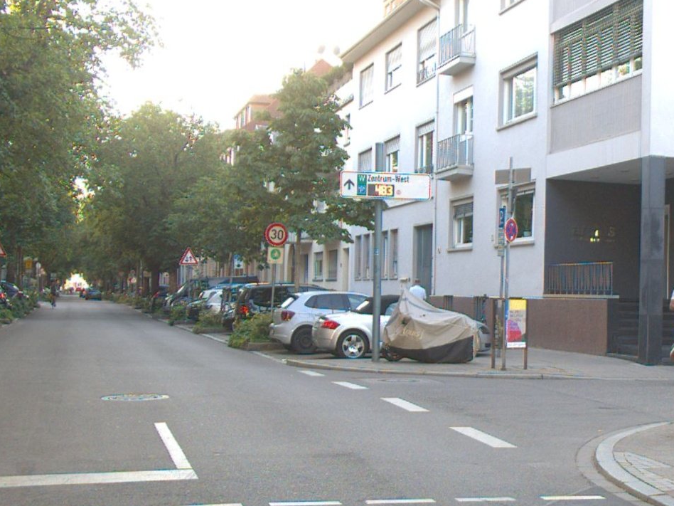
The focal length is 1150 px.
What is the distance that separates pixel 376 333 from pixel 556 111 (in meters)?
7.27

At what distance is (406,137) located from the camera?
40725mm

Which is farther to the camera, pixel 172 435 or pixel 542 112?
pixel 542 112

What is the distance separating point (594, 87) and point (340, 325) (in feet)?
25.4

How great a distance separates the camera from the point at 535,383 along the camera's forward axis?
714 inches

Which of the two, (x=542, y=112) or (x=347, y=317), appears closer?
(x=347, y=317)

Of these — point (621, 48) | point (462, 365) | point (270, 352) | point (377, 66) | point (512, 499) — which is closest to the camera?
point (512, 499)

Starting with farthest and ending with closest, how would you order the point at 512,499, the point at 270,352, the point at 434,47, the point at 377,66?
1. the point at 377,66
2. the point at 434,47
3. the point at 270,352
4. the point at 512,499

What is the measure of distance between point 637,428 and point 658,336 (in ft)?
35.6

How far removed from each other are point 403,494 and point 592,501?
1411mm

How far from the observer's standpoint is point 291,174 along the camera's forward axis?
96.6 feet

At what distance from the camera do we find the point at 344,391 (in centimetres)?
1622

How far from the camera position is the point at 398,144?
42030 millimetres

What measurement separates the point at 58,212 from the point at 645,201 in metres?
31.4

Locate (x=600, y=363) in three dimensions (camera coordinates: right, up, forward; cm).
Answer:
(526, -210, 2252)

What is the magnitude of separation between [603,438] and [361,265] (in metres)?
34.9

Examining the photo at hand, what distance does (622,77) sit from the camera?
24.4m

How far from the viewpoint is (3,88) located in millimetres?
33137

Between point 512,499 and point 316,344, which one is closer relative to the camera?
point 512,499

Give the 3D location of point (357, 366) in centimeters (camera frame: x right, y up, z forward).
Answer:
(41, -204, 2182)

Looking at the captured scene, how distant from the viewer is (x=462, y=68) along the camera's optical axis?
34102 mm

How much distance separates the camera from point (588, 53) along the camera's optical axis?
26313 mm

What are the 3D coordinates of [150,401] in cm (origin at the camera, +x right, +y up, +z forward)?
(-230, -176, 1456)
